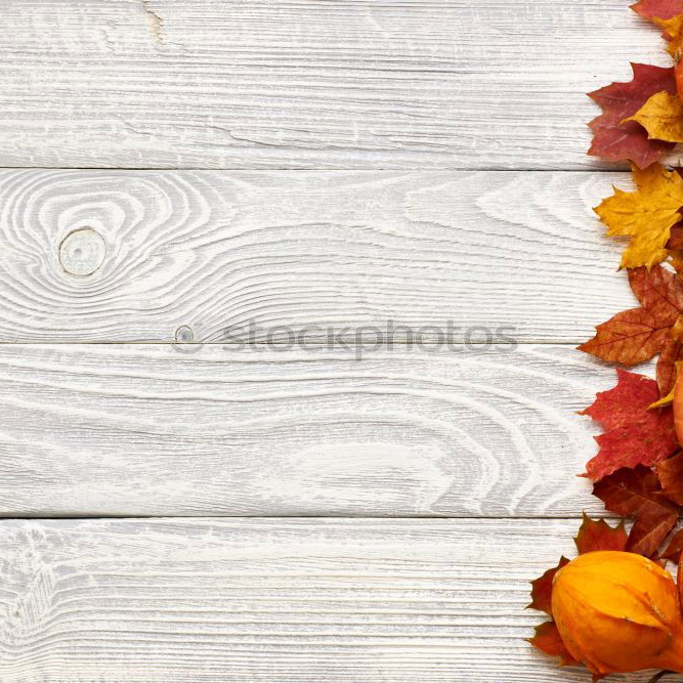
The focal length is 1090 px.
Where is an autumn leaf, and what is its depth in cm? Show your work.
Position in the image: (643, 319)
Edges: (604, 359), (680, 280)
Span in the image = √((680 − 604)² + (359 − 280)²) = 110 px
Actual span ≈ 8.0 cm
Distance from the camera = focal length × actual span / span in the image = 1090 × 8.0 / 110 = 79.3 cm
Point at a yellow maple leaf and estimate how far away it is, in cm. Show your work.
Position in the image: (646, 214)
Edges: (620, 266), (669, 170)
Span in the image = √((669 − 620)² + (266 − 170)²) = 108 px
Actual span ≈ 7.8 cm
Distance from the camera = focal length × actual span / span in the image = 1090 × 7.8 / 108 = 78.7 cm
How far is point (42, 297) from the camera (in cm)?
81.3
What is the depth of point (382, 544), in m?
0.80
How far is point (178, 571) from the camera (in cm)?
79.8
